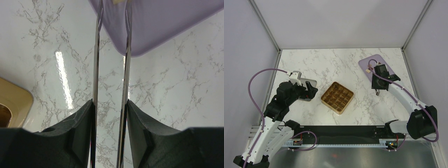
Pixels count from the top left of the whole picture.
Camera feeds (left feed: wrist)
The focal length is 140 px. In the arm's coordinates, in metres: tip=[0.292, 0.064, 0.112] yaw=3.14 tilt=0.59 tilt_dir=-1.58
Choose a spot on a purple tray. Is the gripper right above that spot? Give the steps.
Purple tray: at (157, 24)
Spot straight below the gripper: (109, 80)
Offset right in the image ~ 0.077 m
Offset up in the image ~ 0.093 m
Image right, in the arm's axes = (cos(yaw), sin(yaw)) = (cos(3.14), sin(3.14)) = (-1.000, 0.002)
Image up, in the arm's axes = (-sin(yaw), cos(yaw)) = (-0.002, -1.000)
Move = offset right * image right + offset up * image up = 0.077 * (-1.000, 0.002) + 0.093 * (-0.002, -1.000) = (-0.077, -0.093) m
Target = tip + move = (0.292, 0.064) + (-0.077, -0.093) = (0.215, -0.029) m
Distance to move = sqrt((-0.077)**2 + (-0.093)**2) = 0.121 m
Lined up (within 0.02 m)? 0.121 >= 0.02, so no
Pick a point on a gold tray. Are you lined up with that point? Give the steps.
Gold tray: at (14, 105)
Spot straight below the gripper: (109, 80)
Offset right in the image ~ -0.147 m
Offset up in the image ~ -0.024 m
Image right, in the arm's axes = (cos(yaw), sin(yaw)) = (cos(3.14), sin(3.14)) = (-1.000, 0.002)
Image up, in the arm's axes = (-sin(yaw), cos(yaw)) = (-0.002, -1.000)
Move = offset right * image right + offset up * image up = -0.147 * (-1.000, 0.002) + (-0.024) * (-0.002, -1.000) = (0.147, 0.024) m
Target = tip + move = (0.292, 0.064) + (0.147, 0.024) = (0.439, 0.088) m
Distance to move = sqrt(0.147**2 + 0.024**2) = 0.149 m
Lined up (within 0.02 m)? 0.149 >= 0.02, so no
